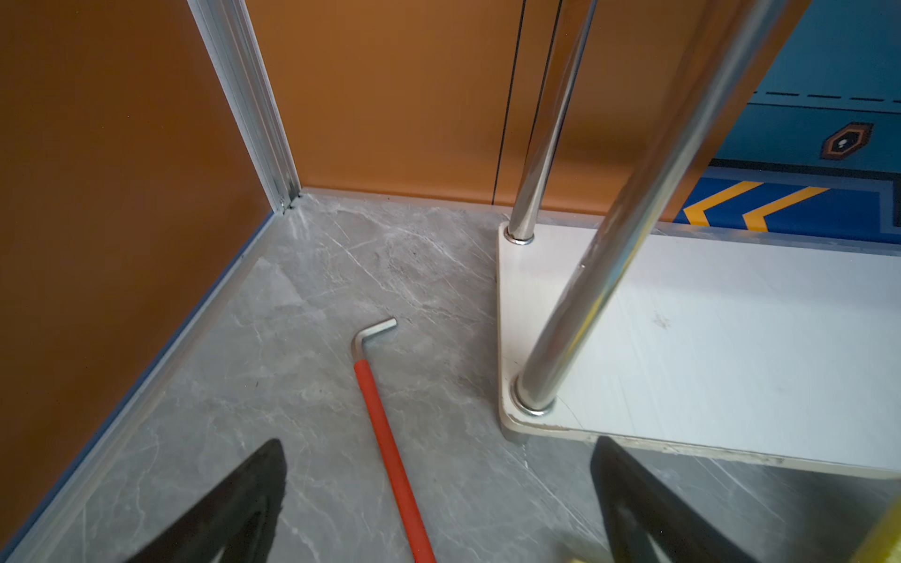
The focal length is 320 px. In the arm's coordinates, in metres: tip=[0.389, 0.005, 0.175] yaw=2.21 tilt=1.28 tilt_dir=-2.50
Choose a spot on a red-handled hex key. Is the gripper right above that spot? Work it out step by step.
Red-handled hex key: pixel (385, 428)
Spot straight below the gripper: (430, 550)
Error right in the image ≈ -0.036 m
Error up in the image ≈ 0.070 m
Image right, in the arm's axes = (cos(yaw), sin(yaw)) = (cos(2.21), sin(2.21)) = (-0.597, 0.803)
Image up, in the arm's axes = (-sin(yaw), cos(yaw)) = (-0.803, -0.597)
Move = error right × image right + error up × image up = -0.036 × (-0.597, 0.803) + 0.070 × (-0.803, -0.597) = (-0.035, -0.071) m
New position = tip + move = (0.389, 0.005) + (-0.035, -0.071) = (0.354, -0.066) m
Length of the move = √((-0.035)² + (-0.071)²) = 0.079 m
Lined up (within 0.02 m)? 0.079 ≥ 0.02, so no
